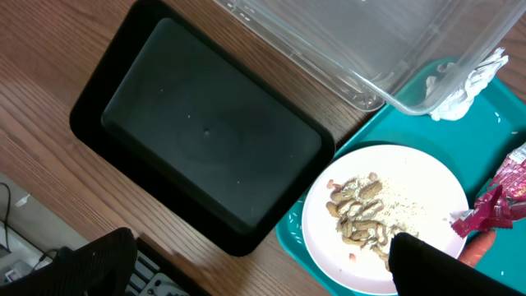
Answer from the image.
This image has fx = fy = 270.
Operator: Which half of the frame is the worse place to drop a tool that must not touch the red wrapper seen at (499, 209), left or right?
Robot: Right.
Operator: To come at the carrot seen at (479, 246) from its side facing the gripper, should you approach it from its left or right, in the camera's view?
Robot: Left.
Operator: Of the two sideways gaps around the carrot, is the gap to the left border the smaller one?
Robot: No.
